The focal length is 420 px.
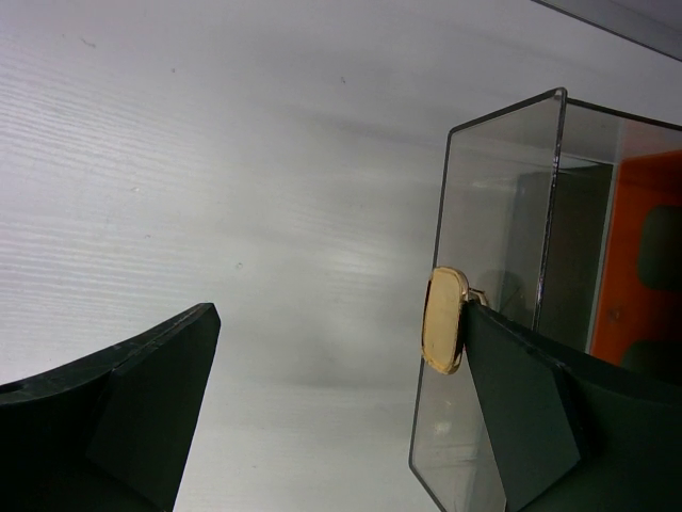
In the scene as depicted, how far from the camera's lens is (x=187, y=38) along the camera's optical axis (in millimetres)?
232

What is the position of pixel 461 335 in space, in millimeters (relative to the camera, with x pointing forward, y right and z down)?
(148, 44, 29)

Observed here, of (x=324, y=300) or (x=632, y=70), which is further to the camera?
(x=632, y=70)

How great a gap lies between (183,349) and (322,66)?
19.7 centimetres

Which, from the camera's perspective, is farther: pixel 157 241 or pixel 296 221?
pixel 296 221

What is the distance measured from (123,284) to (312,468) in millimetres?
167

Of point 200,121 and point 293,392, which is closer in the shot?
point 200,121

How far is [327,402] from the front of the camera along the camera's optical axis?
27.4 centimetres

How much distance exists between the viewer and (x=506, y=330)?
0.111 meters

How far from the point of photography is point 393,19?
263 mm

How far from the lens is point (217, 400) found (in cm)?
25.4

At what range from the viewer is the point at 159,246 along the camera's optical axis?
0.237 meters

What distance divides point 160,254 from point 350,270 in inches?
4.48

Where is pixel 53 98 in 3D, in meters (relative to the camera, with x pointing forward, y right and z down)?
(0.217, -0.148, -0.081)

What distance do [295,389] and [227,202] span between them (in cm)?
12.5

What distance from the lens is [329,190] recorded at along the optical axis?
262 millimetres

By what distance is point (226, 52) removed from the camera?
238 mm

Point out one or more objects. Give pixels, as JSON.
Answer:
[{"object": "clear container", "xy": [501, 213]}]
